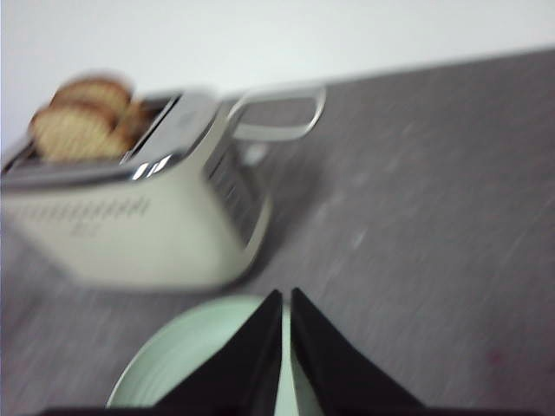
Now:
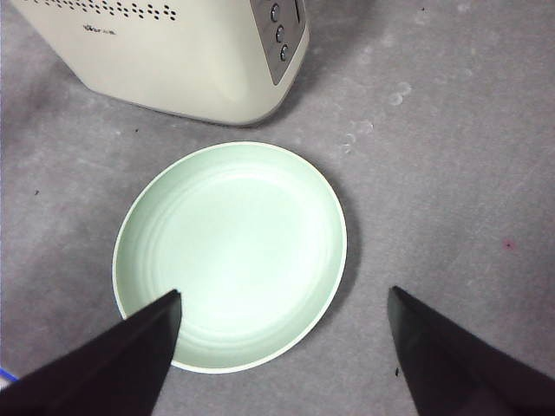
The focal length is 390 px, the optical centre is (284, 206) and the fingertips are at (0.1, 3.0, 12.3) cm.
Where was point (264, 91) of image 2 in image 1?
[234, 255]
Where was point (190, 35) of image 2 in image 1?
[162, 222]
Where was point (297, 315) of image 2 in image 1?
out of view
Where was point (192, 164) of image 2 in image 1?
[178, 331]
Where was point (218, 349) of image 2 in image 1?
out of view
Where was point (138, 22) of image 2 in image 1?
[117, 219]
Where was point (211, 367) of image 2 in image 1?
out of view
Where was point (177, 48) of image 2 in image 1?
[152, 233]
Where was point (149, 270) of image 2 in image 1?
out of view
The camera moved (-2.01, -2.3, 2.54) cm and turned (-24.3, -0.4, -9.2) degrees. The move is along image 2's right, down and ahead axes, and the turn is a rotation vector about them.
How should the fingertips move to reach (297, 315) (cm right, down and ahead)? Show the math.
Match in image 1: out of view, so can't triangulate
Estimated depth ≈ 30.7 cm
Right of the camera = (x - centre x) × depth / focal length = (297 - 284) × 30.7 / 390 = 1.0 cm
Down from the camera = (y - centre y) × depth / focal length = (315 - 206) × 30.7 / 390 = 8.6 cm
Offset = (right, down, depth) - fingertips = (1.0, 8.6, 30.7) - (0.1, 3.0, 12.3) = (0.9, 5.6, 18.4) cm
Between the fingers? no
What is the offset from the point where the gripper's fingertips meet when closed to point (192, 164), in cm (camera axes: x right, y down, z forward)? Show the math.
Match in image 1: (178, 331)
Lens distortion: small
Without the rotation = (178, 331) rotated by (24.3, 0.4, 9.2) degrees = (180, 144)
Disparity in y = 144 - 164 = -20 px
Pixels from centre = 144 - 206 = -62 px
Depth = (focal length × move down - pixels from centre × move ahead) / disparity = (390 × (-2.3) - (-62) × 2.54) / (-20) = (-897 - (-157.48)) / (-20) = -739.52 / (-20) = 37.0 cm
Right of the camera = (x - centre x) × depth / focal length = (192 - 284) × 37.0 / 390 = -8.7 cm
Down from the camera = (y - centre y) × depth / focal length = (164 - 206) × 37.0 / 390 = -4.0 cm
Offset = (right, down, depth) - fingertips = (-8.7, -4.0, 37.0) - (0.1, 3.0, 12.3) = (-8.8, -7.0, 24.7) cm
Between the fingers? no
